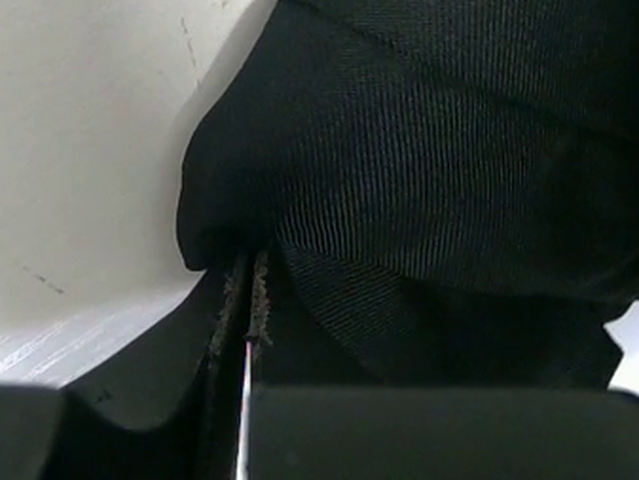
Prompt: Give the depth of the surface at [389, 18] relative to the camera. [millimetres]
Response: 136 millimetres

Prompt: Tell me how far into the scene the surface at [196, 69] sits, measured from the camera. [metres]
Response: 0.126 metres

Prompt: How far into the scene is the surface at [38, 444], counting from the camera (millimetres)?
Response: 33 millimetres

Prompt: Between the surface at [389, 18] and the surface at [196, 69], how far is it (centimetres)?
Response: 3.8 centimetres

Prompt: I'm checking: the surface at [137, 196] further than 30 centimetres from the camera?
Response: no

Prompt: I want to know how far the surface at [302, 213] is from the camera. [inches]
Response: 5.7 inches

